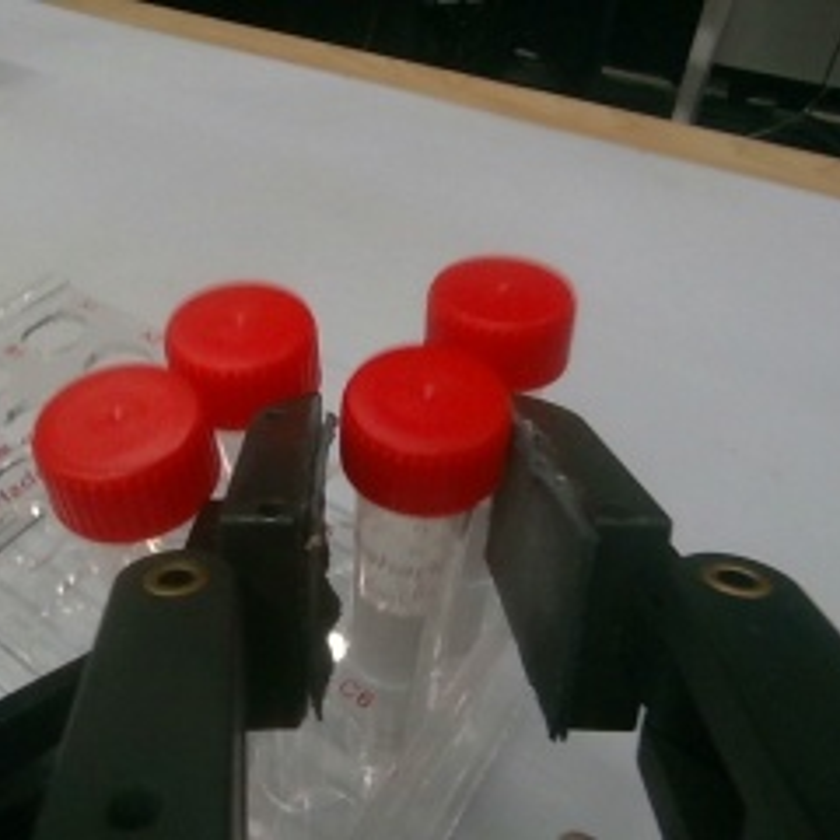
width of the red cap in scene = 0.018 metres
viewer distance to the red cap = 0.081 metres
